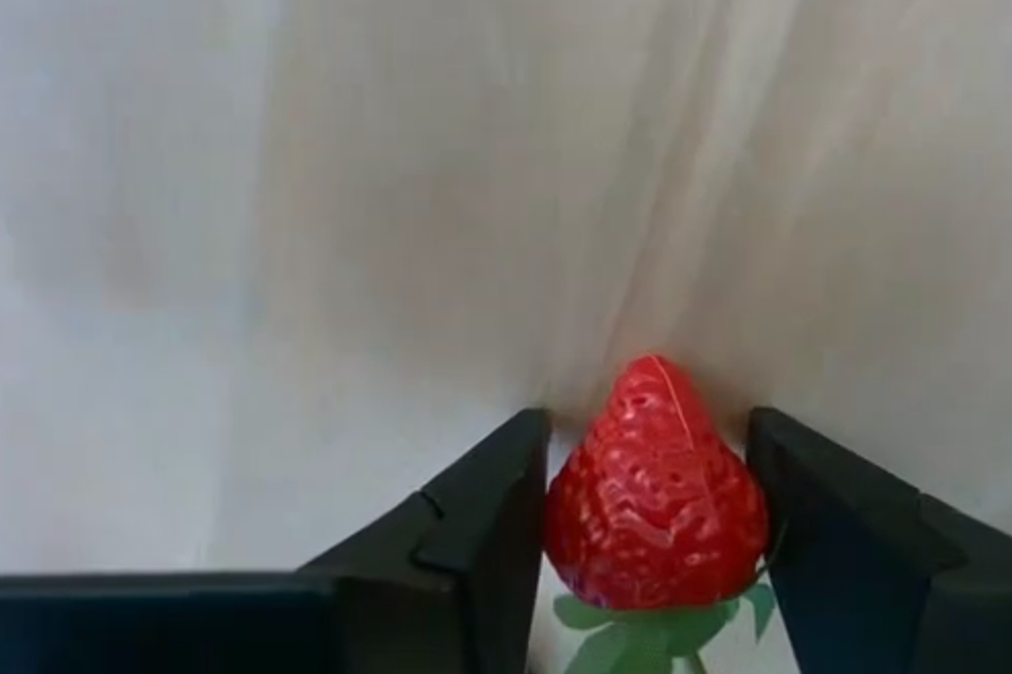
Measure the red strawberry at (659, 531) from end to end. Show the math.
Physical size ≈ 2.7 cm
Edge pixels: (592, 427), (705, 603)
Size in pixels = √((705 - 592)² + (603 - 427)²) = 209 px
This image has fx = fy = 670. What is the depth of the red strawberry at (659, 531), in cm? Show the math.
Depth = focal length · physical size / size in pixels = 670 · 2.7 / 209 = 8.7 cm
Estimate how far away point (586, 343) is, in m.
0.105
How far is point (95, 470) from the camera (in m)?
0.114
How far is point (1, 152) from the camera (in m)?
0.093
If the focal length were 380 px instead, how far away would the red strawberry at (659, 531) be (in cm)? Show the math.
Depth = focal length · physical size / size in pixels = 380 · 2.7 / 209 = 4.9 cm
